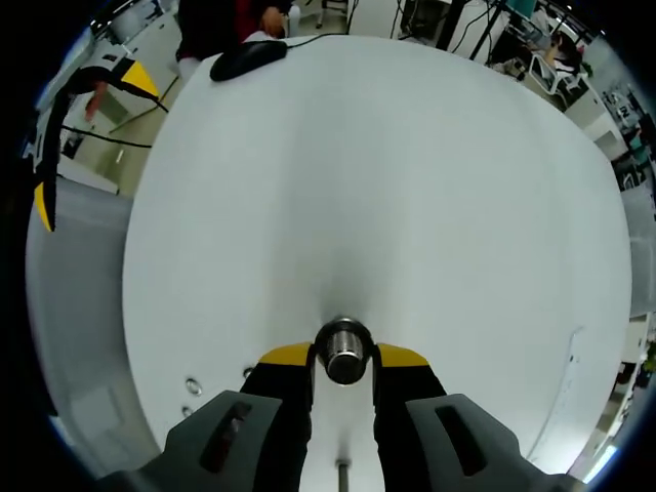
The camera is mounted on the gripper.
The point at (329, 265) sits 15.6 centimetres from the camera.
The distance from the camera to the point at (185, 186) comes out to 17.0 centimetres.
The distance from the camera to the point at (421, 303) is 15.1 centimetres.
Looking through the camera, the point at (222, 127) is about 17.8 centimetres away.
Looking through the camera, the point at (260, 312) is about 15.2 centimetres away.
